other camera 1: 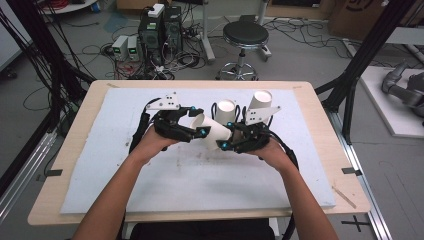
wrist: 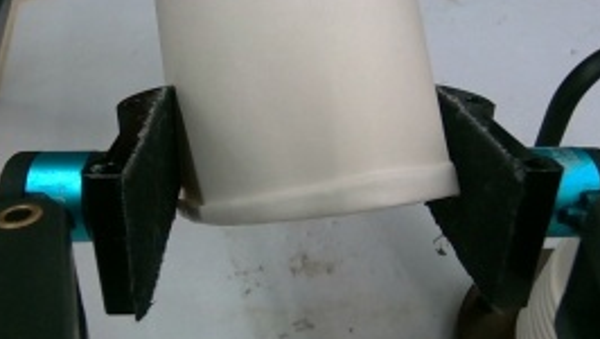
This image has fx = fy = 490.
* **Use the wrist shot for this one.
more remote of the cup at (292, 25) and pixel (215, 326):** pixel (215, 326)
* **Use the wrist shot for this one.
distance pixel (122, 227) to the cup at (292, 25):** 43mm
